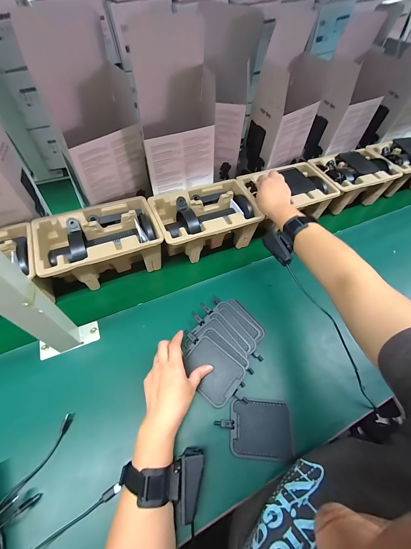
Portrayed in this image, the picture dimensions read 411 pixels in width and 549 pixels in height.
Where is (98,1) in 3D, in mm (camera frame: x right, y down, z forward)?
(-234, -596, 505)

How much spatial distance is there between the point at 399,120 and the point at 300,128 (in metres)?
0.367

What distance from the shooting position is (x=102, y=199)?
49.0 cm

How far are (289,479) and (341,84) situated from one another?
811 millimetres

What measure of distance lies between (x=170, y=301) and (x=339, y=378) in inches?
13.57

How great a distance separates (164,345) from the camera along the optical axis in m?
0.389

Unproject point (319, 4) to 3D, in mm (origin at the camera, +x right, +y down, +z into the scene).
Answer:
(343, -812, 695)

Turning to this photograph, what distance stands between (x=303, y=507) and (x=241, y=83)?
2.694 feet

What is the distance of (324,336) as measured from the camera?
1.459ft

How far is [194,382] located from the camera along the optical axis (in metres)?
0.369

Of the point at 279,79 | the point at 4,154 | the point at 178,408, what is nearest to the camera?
the point at 178,408

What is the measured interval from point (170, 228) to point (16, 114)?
498 millimetres

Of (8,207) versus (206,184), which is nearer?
(8,207)

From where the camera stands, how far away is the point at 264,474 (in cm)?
33.5

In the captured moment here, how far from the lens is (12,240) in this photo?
42.7 centimetres

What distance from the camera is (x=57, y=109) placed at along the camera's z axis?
44.6 cm

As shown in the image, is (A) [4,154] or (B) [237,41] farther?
(B) [237,41]

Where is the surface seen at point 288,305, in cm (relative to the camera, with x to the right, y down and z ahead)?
(17.7, 6.5, 49.0)

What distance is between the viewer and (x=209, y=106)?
1.486 ft

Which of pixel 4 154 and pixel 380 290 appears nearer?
pixel 380 290

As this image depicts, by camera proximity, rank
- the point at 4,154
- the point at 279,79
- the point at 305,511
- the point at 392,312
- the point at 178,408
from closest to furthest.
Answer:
the point at 305,511 → the point at 392,312 → the point at 178,408 → the point at 4,154 → the point at 279,79

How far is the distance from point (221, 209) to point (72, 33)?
407mm

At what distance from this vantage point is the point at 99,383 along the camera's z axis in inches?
15.59
